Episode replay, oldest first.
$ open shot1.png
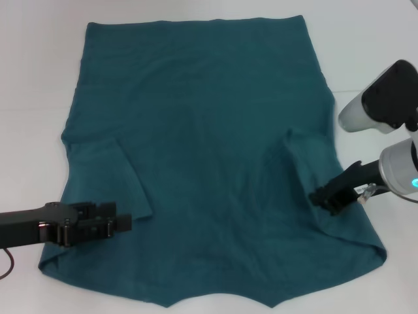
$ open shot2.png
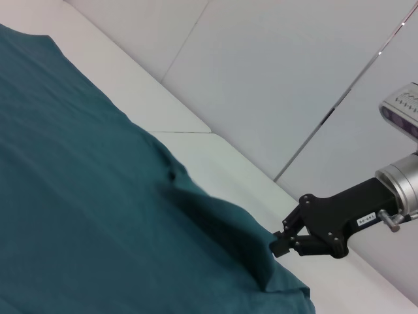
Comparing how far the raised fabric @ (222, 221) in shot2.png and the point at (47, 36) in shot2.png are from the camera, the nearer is the raised fabric @ (222, 221) in shot2.png.
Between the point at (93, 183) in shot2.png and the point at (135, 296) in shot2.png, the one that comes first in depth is the point at (135, 296) in shot2.png.
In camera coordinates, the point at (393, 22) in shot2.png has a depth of 29.5 inches.
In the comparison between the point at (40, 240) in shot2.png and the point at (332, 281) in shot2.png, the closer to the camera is the point at (40, 240) in shot2.png.
